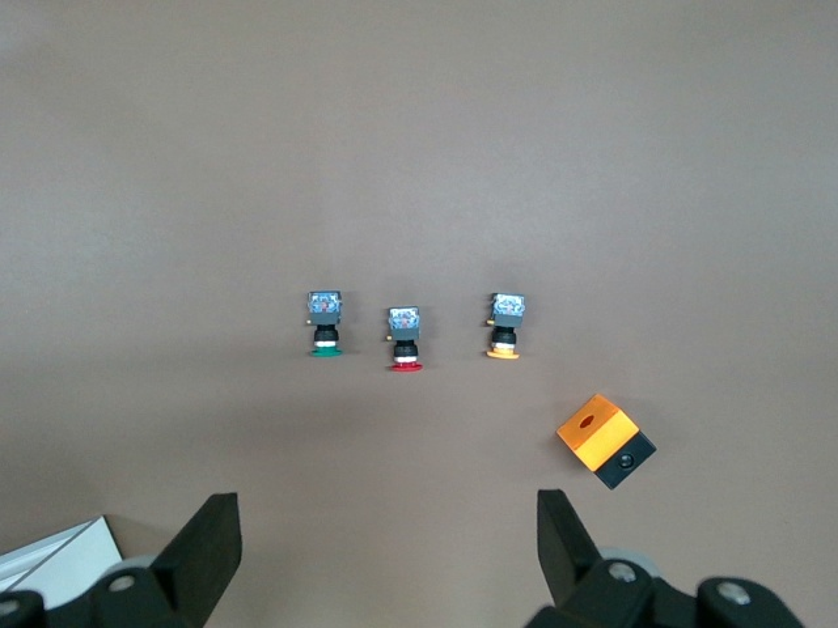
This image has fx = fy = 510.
Seen from the camera, the orange block at (600, 428) lies at a depth of 568mm.
The orange block at (600, 428) is roughly 69mm across.
